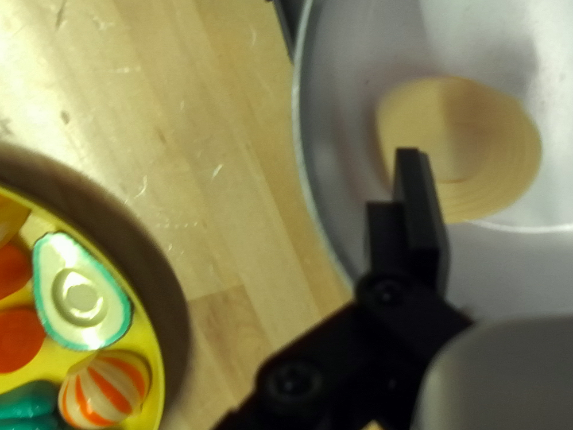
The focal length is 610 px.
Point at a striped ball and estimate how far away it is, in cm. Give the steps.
Pixel: (106, 385)
Opposite edges: (87, 360), (120, 420)
Apparent span = sqrt((120 - 87)^2 + (420 - 360)^2) = 68 px
Actual span ≈ 3.9 cm
Depth = focal length * actual span / apparent span = 610 * 3.9 / 68 = 35.0 cm
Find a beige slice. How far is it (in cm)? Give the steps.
Pixel: (447, 116)
Opposite edges: (445, 76), (476, 218)
Apparent span = sqrt((476 - 445)^2 + (218 - 76)^2) = 145 px
Actual span ≈ 5.4 cm
Depth = focal length * actual span / apparent span = 610 * 5.4 / 145 = 22.7 cm
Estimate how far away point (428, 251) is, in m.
0.108
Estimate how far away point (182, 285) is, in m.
0.350
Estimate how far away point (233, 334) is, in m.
0.365
